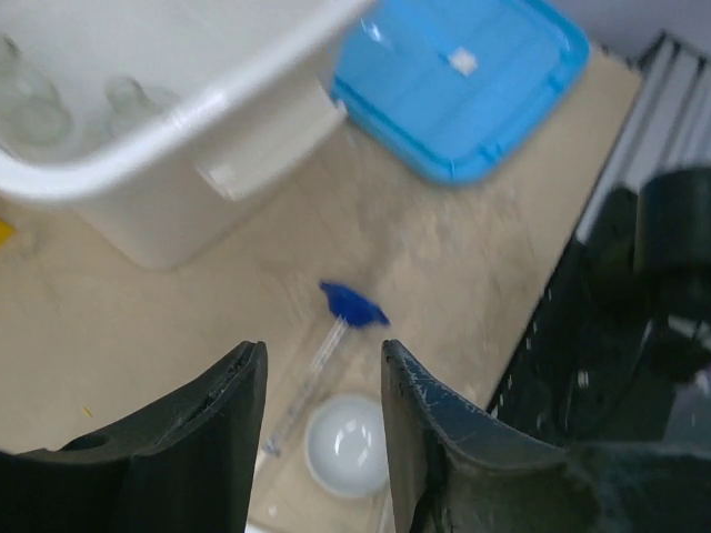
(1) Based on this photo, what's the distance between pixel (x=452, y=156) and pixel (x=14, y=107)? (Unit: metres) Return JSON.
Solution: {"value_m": 0.335}
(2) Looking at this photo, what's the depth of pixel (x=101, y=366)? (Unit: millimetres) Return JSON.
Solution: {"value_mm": 331}
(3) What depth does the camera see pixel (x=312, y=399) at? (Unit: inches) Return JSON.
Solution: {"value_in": 13.6}
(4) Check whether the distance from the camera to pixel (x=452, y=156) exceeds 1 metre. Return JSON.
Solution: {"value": false}
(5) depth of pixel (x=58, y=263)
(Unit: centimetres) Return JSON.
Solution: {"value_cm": 34.9}
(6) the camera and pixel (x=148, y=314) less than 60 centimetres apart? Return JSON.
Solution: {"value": true}
